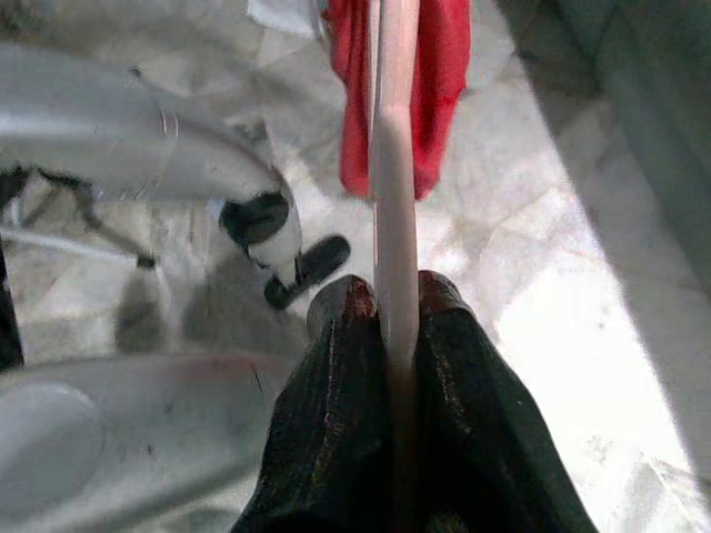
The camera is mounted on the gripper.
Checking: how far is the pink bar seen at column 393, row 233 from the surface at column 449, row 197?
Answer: 791 mm.
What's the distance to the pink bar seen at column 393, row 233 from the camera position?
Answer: 77 mm.
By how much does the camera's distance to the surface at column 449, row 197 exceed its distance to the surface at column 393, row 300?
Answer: 767 mm.
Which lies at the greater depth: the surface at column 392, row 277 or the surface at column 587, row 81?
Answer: The surface at column 587, row 81.
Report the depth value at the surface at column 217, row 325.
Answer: 859 mm.
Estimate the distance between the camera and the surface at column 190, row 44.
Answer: 1016 mm.
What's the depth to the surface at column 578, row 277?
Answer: 769 mm.
